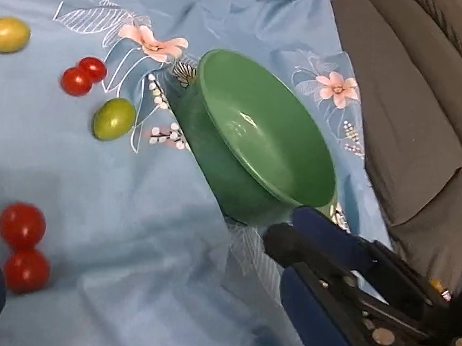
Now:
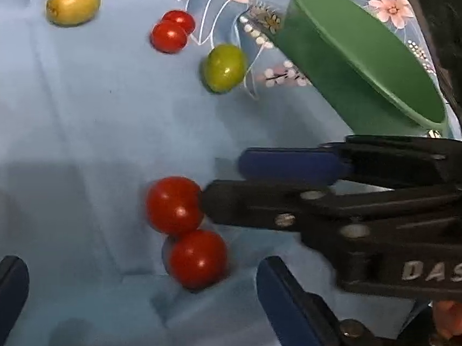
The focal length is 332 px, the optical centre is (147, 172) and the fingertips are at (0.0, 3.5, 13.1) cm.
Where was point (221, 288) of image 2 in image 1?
[37, 296]
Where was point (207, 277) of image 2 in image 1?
[28, 286]
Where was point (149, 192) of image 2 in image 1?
[3, 210]
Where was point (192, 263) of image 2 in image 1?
[18, 272]
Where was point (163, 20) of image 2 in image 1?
[77, 64]
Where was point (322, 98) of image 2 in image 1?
[195, 162]
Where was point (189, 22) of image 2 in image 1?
[100, 71]
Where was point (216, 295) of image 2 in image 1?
[30, 301]
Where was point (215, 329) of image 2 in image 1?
[17, 325]
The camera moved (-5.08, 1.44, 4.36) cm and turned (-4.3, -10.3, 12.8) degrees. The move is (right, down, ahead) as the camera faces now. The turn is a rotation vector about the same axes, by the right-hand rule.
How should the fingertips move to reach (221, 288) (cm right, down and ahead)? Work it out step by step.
In image 1: (37, 296)
Lens distortion: too large to triangulate
Depth by eye ≈ 13.8 cm
Right of the camera ≈ 3.3 cm
Down from the camera ≈ 5.1 cm
Offset = (right, down, depth) − fingertips = (3.3, 5.1, 13.8) − (0.0, 3.5, 13.1) = (3.3, 1.6, 0.7) cm
Between the fingers? maybe
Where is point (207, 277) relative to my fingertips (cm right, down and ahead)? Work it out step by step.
In image 1: (28, 286)
Lens distortion: too large to triangulate
Depth by eye ≈ 14.7 cm
Right of the camera ≈ 2.8 cm
Down from the camera ≈ 4.9 cm
Offset = (right, down, depth) − fingertips = (2.8, 4.9, 14.7) − (0.0, 3.5, 13.1) = (2.8, 1.4, 1.6) cm
Between the fingers? maybe
